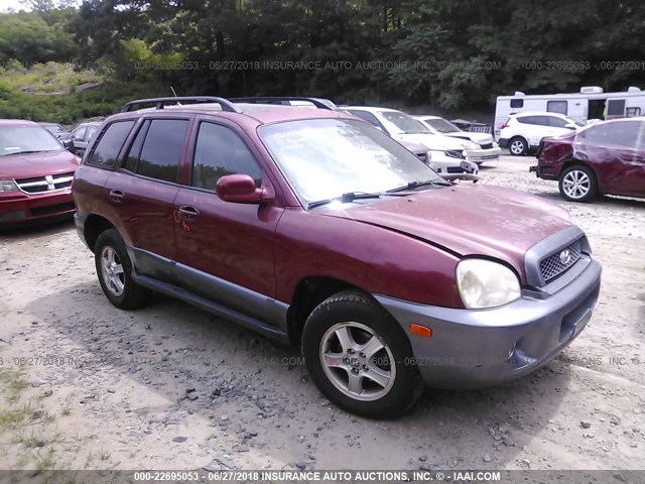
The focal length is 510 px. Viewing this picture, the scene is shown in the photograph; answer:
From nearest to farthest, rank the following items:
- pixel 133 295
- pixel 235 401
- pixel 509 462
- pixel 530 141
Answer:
1. pixel 509 462
2. pixel 235 401
3. pixel 133 295
4. pixel 530 141

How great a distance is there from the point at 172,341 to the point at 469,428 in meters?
2.43

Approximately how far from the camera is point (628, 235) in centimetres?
683

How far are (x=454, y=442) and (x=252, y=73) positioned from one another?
38.2 meters

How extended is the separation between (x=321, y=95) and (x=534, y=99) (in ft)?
54.7

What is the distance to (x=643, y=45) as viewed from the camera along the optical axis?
2377 centimetres

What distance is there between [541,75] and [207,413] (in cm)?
2666

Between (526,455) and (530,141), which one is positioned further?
(530,141)

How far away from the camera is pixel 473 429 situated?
115 inches

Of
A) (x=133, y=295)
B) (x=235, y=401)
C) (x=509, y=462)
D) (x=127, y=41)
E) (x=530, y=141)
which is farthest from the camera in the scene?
(x=127, y=41)

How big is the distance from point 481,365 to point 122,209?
3.29 meters

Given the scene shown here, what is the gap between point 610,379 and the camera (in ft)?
11.1

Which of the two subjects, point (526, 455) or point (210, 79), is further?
point (210, 79)

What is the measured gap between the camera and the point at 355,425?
2.99 meters

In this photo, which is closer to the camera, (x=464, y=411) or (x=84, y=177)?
(x=464, y=411)

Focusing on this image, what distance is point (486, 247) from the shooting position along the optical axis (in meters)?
2.73

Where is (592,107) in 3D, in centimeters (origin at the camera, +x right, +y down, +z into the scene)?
(1013, -506, 1917)

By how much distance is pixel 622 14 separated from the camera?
24.6m

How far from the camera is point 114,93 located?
132 ft

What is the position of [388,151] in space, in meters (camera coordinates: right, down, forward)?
(0.52, -0.71, 4.02)

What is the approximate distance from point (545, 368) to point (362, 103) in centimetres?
3063

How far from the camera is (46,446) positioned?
292 cm

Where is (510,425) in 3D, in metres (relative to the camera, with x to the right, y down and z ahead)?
(1.09, 1.06, 2.96)
